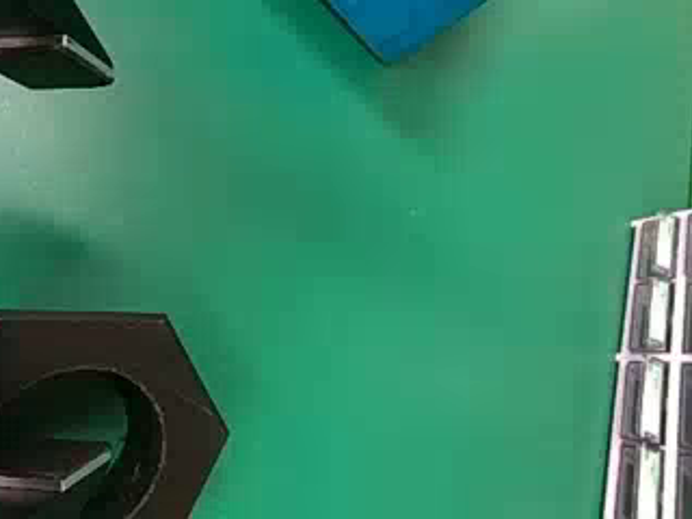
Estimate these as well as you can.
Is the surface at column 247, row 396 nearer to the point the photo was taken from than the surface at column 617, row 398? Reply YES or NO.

YES

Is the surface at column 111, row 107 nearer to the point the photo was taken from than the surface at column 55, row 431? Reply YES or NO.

NO

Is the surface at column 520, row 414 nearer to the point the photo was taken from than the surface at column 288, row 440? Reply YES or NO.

NO

